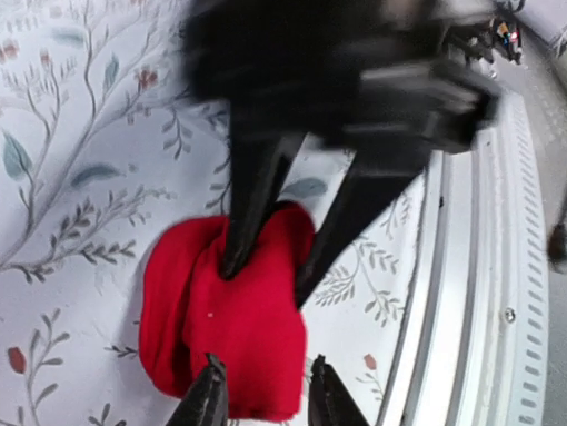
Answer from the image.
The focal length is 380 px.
What's the depth to the spot at (1, 385) (mm)? Return JSON. -> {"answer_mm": 110}
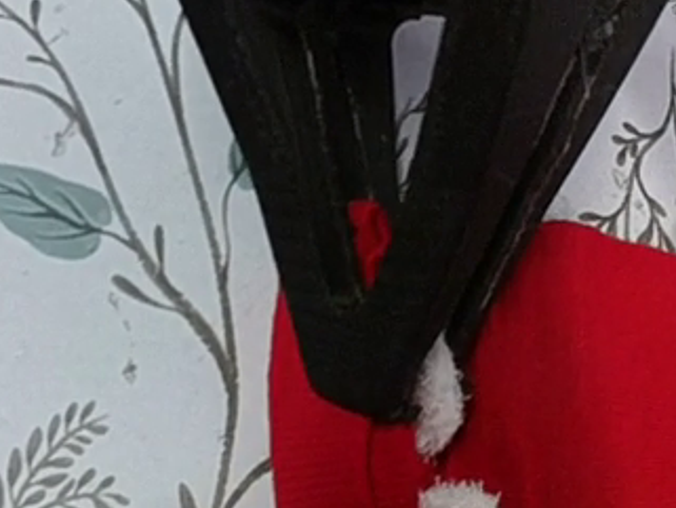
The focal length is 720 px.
What's the depth to the spot at (260, 169) (mm)? Return JSON. -> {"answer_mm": 101}
